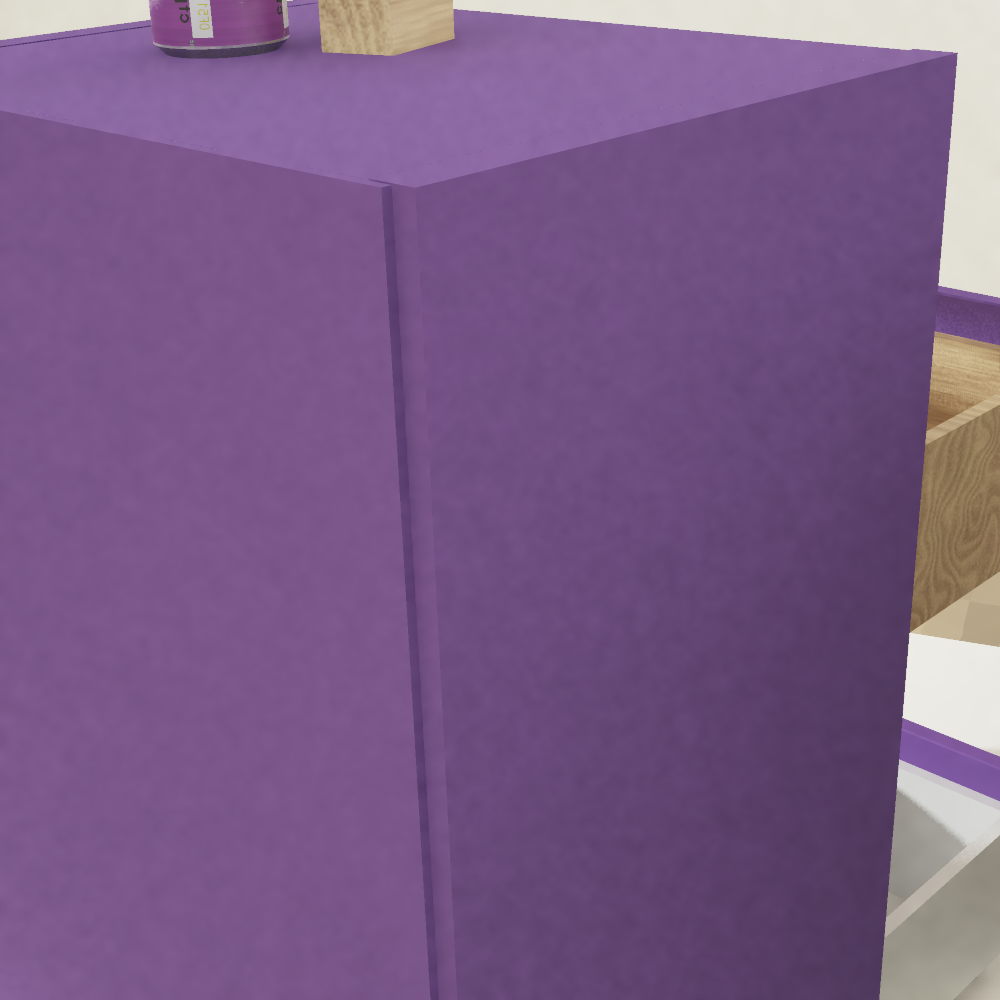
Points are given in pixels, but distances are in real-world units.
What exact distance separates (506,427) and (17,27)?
3954 mm

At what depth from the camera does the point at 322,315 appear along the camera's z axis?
43.3 centimetres

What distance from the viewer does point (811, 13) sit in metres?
2.930

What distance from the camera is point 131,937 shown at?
0.652 metres

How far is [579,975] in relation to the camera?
54.6 cm

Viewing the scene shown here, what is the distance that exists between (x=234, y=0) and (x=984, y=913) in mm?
622

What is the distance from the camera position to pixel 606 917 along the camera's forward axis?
549 millimetres

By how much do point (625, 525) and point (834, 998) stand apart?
1.026 ft

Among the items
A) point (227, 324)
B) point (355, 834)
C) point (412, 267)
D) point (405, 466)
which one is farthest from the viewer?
point (355, 834)

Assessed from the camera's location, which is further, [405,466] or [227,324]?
[227,324]

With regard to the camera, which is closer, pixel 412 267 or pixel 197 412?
pixel 412 267

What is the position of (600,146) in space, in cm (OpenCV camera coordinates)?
(2.8, -9.8, 44.2)

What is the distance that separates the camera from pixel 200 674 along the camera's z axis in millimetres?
543

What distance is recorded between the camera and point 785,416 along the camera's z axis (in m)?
0.547

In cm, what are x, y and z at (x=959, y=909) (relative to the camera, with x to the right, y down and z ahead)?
(24.5, 21.9, 85.4)

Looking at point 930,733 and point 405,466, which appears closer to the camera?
point 405,466

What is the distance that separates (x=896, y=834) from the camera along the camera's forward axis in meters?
0.947

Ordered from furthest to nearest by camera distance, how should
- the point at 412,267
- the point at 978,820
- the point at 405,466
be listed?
the point at 978,820
the point at 405,466
the point at 412,267

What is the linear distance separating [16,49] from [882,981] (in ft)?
1.960

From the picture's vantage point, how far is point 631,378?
1.573ft

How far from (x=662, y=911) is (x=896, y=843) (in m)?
0.418

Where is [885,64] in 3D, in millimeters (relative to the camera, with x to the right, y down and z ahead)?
(132, -149, 547)

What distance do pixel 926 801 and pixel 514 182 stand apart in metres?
0.614
